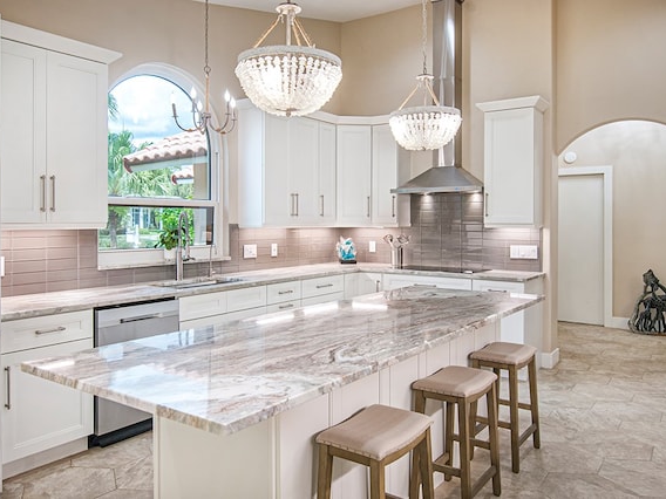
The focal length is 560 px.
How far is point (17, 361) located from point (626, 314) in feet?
22.4

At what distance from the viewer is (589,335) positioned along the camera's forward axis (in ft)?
22.3

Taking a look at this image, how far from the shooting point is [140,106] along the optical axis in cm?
437

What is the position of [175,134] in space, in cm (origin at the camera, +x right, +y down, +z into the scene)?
(-130, -95, 463)

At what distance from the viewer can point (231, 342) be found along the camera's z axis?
221 cm

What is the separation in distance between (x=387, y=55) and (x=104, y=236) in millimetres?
3579

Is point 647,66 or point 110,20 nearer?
point 110,20

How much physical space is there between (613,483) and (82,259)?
3513 mm

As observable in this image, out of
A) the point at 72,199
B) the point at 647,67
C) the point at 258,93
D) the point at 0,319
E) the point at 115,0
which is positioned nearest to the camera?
the point at 258,93

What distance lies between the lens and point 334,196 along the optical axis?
572 cm

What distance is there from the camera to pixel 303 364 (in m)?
1.89

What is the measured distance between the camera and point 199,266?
470 cm

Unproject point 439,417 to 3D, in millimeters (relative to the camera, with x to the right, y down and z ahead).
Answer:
(567, 899, 3024)

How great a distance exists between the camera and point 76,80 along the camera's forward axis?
136 inches

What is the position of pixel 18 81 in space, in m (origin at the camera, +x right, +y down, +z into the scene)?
(-1.78, -0.95, 3.16)

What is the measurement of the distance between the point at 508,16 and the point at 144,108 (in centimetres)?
343

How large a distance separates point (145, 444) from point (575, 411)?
299 centimetres

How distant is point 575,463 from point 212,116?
147 inches

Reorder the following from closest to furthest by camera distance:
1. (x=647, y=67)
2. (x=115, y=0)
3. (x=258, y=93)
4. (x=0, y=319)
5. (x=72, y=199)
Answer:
1. (x=258, y=93)
2. (x=0, y=319)
3. (x=72, y=199)
4. (x=115, y=0)
5. (x=647, y=67)

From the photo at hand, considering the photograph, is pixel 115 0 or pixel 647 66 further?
pixel 647 66

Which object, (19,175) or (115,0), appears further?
(115,0)

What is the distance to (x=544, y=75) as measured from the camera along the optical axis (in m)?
5.19

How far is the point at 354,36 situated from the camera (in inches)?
247
